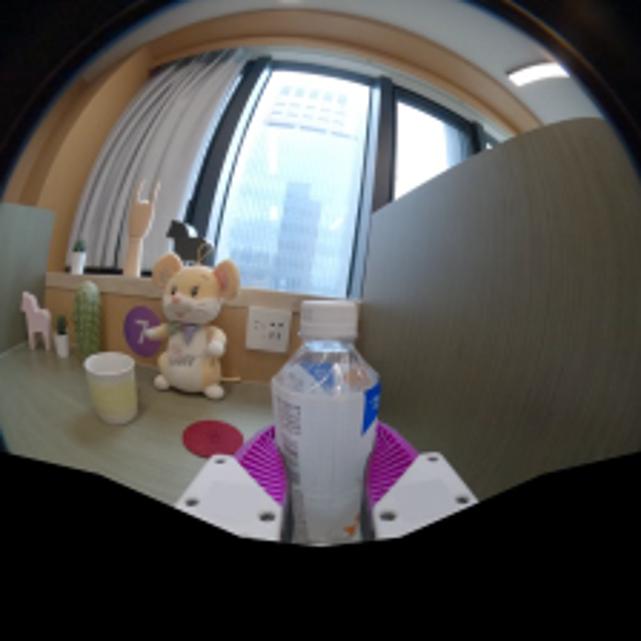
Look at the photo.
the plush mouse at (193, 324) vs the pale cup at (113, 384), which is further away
The plush mouse.
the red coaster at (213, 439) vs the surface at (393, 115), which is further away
The surface at (393, 115).
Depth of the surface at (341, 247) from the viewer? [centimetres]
121.7 centimetres.
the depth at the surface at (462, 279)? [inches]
8.9 inches.
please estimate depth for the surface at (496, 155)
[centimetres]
14.9 centimetres.
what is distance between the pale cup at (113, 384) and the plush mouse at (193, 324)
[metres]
0.196 metres.
